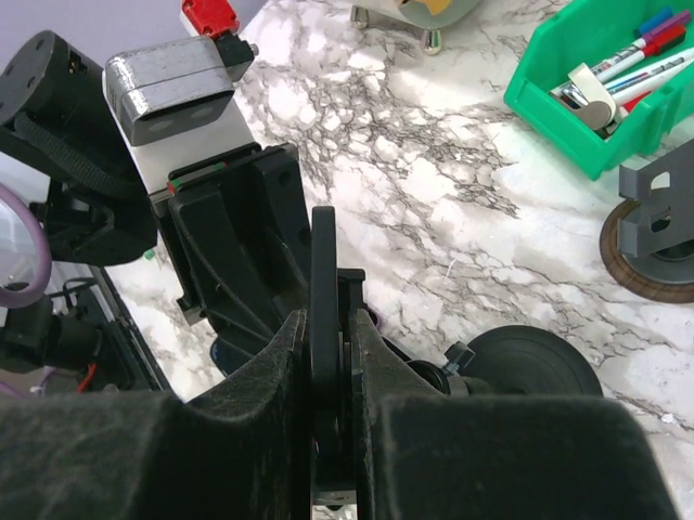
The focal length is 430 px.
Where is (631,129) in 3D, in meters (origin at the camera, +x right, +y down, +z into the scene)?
(0.203, -0.097, 0.303)

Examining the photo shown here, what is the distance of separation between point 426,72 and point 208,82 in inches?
15.22

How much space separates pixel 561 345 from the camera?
32.0cm

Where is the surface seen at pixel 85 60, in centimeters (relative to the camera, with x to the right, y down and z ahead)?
(-13.5, -10.4, 21.4)

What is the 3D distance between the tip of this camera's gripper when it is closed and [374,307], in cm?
26.5

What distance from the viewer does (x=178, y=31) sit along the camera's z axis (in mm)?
668

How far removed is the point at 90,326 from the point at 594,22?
0.64m

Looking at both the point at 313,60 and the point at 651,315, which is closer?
the point at 651,315

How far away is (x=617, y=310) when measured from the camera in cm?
32.4

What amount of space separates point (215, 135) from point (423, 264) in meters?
0.25

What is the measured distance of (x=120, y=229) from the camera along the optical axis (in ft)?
0.90

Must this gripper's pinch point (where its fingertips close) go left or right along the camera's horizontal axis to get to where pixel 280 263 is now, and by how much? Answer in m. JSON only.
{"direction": "left", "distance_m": 0.031}

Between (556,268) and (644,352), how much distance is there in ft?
0.29

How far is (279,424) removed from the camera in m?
0.07

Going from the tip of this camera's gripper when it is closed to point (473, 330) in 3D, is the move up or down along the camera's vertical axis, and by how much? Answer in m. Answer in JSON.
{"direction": "down", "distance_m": 0.039}

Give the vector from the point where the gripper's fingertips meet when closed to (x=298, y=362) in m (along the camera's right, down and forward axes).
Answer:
(-0.006, 0.003, -0.053)

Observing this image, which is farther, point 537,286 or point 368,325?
point 537,286

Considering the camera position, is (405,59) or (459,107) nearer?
(459,107)

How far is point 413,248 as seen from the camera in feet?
1.37

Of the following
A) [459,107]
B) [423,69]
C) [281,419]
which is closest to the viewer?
[281,419]

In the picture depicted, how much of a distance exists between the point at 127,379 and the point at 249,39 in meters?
0.53

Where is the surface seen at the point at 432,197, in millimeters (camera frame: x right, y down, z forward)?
(82, -66, 427)

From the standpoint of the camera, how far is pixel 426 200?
428mm

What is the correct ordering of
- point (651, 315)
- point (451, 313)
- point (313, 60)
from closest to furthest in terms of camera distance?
point (651, 315) < point (451, 313) < point (313, 60)

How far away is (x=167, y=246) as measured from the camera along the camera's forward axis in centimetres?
21.4

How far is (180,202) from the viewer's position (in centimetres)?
18.4

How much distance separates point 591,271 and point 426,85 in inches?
10.73
